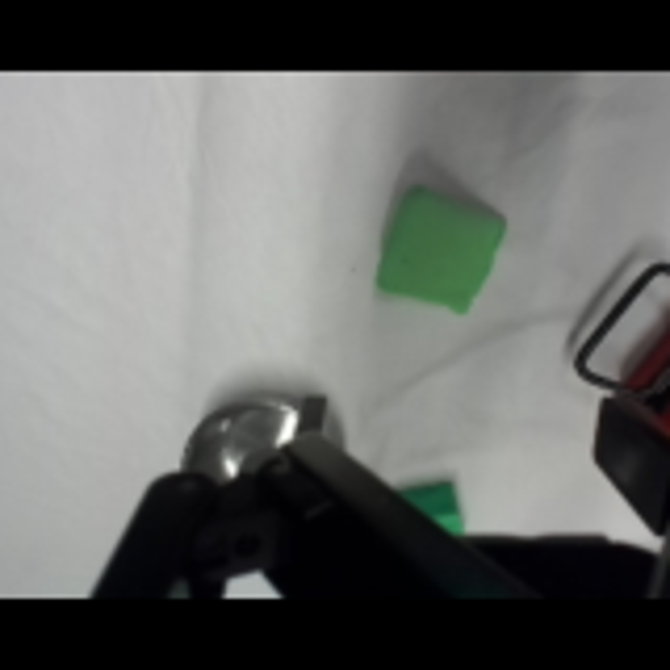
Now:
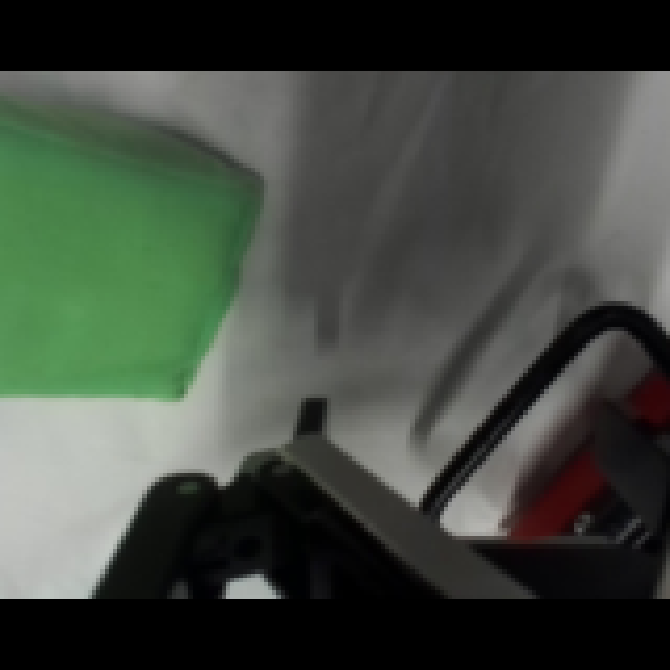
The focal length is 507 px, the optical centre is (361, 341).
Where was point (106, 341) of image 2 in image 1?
[454, 279]
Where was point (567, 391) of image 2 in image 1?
[647, 317]
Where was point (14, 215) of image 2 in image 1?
[444, 230]
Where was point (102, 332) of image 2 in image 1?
[453, 276]
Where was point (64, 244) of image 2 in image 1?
[453, 241]
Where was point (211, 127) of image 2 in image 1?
[487, 201]
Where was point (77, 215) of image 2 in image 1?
[458, 231]
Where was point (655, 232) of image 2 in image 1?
out of view
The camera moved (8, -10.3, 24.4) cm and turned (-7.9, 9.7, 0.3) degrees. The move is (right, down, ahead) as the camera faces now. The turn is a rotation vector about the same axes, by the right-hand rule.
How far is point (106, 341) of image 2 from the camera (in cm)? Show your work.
Match in image 1: (454, 279)
Lens distortion: small
With the camera's turn undone = (454, 279) rotated by (7.9, -9.7, -0.3) degrees = (368, 208)
Disparity in x = 368 − 106 = 262 px
Pixels from centre = 368 − 361 = 7 px
Depth = (focal length × move right − pixels from centre × move ahead) ÷ disparity = (507 × 8 − 7 × 24.4) ÷ 262 = (4056 − 170.8) ÷ 262 = 3885.2 ÷ 262 = 14.8 cm
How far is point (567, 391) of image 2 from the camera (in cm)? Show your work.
Match in image 1: (647, 317)
Lens distortion: small
With the camera's turn undone = (647, 317) rotated by (7.9, -9.7, -0.3) degrees = (546, 249)
Disparity in y = 249 − 391 = -142 px
Pixels from centre = 249 − 341 = -92 px
Depth = (focal length × move down − pixels from centre × move ahead) ÷ disparity = (507 × (-10.3) − (-92) × 24.4) ÷ (-142) = (-5222.1 − (-2244.8)) ÷ (-142) = -2977.3 ÷ (-142) = 21.0 cm
